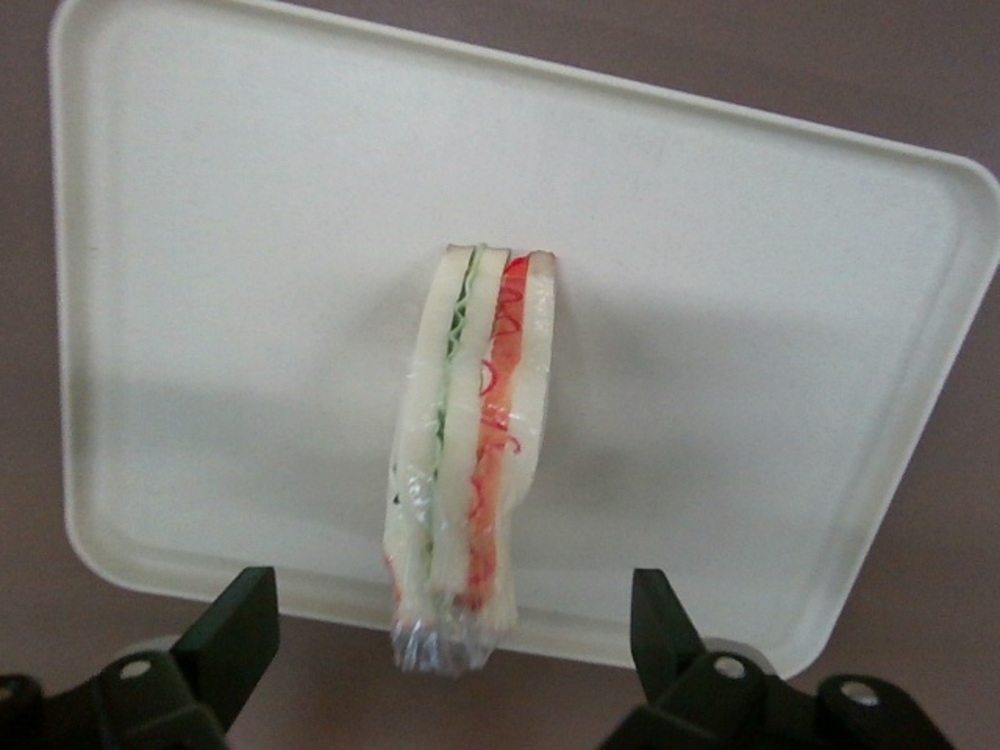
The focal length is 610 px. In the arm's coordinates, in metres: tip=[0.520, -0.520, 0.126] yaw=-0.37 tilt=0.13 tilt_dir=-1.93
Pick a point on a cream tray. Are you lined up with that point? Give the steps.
Cream tray: at (235, 282)
Going straight down, the gripper lands at: (465, 512)
Gap right in the picture ≈ -0.102 m
Gap up in the picture ≈ 0.066 m
Picture right, in the arm's axes = (cos(yaw), sin(yaw)) = (cos(-0.37), sin(-0.37)) = (0.932, -0.362)
Picture up, in the arm's axes = (-sin(yaw), cos(yaw)) = (0.362, 0.932)
Move = gap right × picture right + gap up × picture up = -0.102 × (0.932, -0.362) + 0.066 × (0.362, 0.932) = (-0.071, 0.098) m
New position = tip + move = (0.520, -0.520) + (-0.071, 0.098) = (0.449, -0.422) m
Distance to move = √((-0.071)² + 0.098²) = 0.121 m
Lined up (within 0.02 m)? 0.121 ≥ 0.02, so no
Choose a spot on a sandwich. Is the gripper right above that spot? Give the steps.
Sandwich: at (471, 455)
Going straight down, the gripper lands at: (465, 512)
Gap right in the picture ≈ 0.002 m
Gap up in the picture ≈ 0.018 m
Picture right, in the arm's axes = (cos(yaw), sin(yaw)) = (cos(-0.37), sin(-0.37)) = (0.932, -0.362)
Picture up, in the arm's axes = (-sin(yaw), cos(yaw)) = (0.362, 0.932)
Move = gap right × picture right + gap up × picture up = 0.002 × (0.932, -0.362) + 0.018 × (0.362, 0.932) = (0.008, 0.016) m
New position = tip + move = (0.520, -0.520) + (0.008, 0.016) = (0.528, -0.504) m
Distance to move = √(0.008² + 0.016²) = 0.018 m
Lined up (within 0.02 m)? 0.018 < 0.02, so yes
